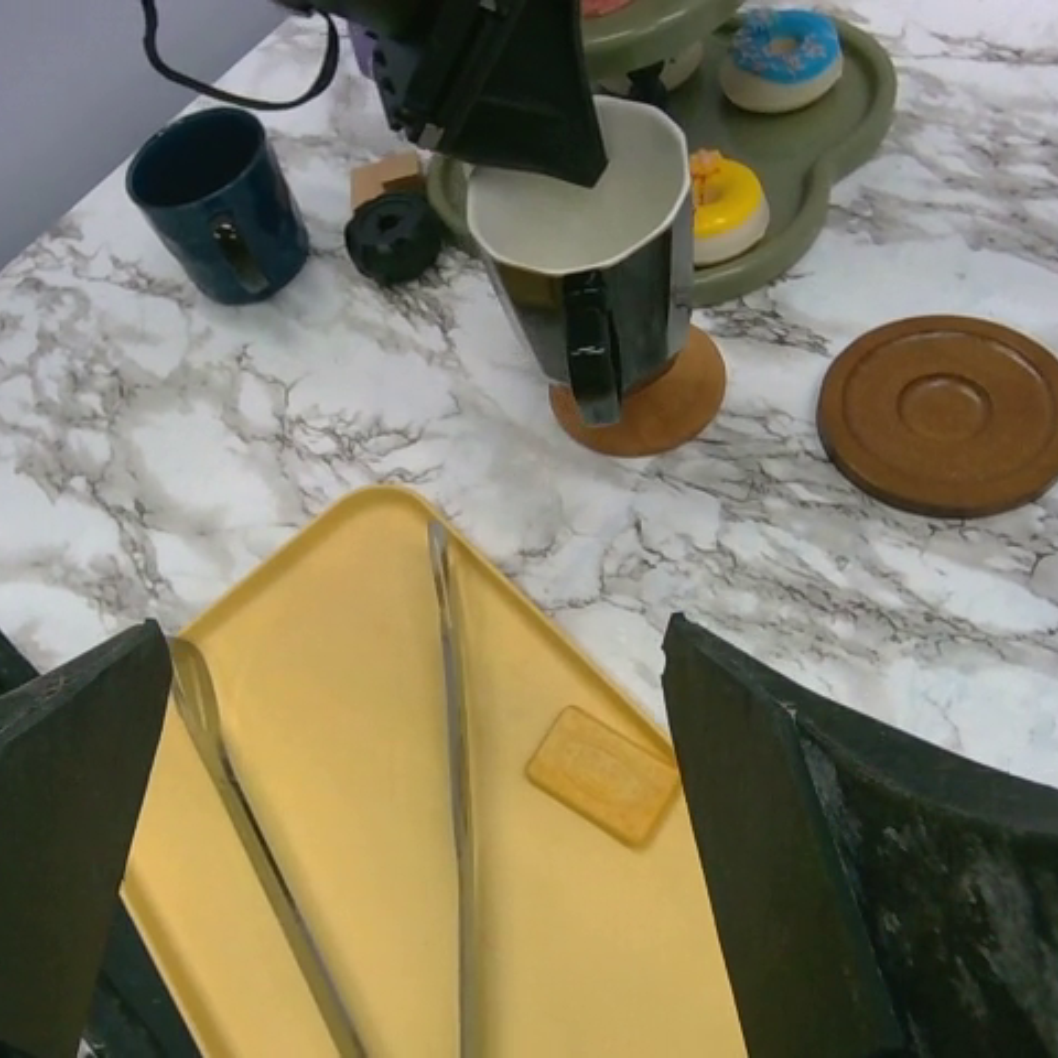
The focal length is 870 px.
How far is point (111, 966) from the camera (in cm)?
37.5
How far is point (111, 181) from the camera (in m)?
0.674
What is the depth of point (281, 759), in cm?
40.0
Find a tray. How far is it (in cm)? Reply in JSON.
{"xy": [602, 964], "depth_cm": 32.7}
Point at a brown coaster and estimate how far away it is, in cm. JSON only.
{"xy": [951, 417], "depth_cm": 39.8}
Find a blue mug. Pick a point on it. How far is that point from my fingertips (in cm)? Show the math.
Where the fingertips would meet: at (413, 648), depth ≈ 14.9 cm
Blue mug: at (201, 219), depth ≈ 49.6 cm
Forward = object depth − fingertip depth = 49.6 − 14.9 = 34.7 cm
Right of the fingertips ≈ -13.6 cm
Down from the fingertips ≈ -20.0 cm
Straight-line distance = √(forward² + right² + down²) = √(34.7² + (-13.6)² + (-20.0)²) = 42.3 cm
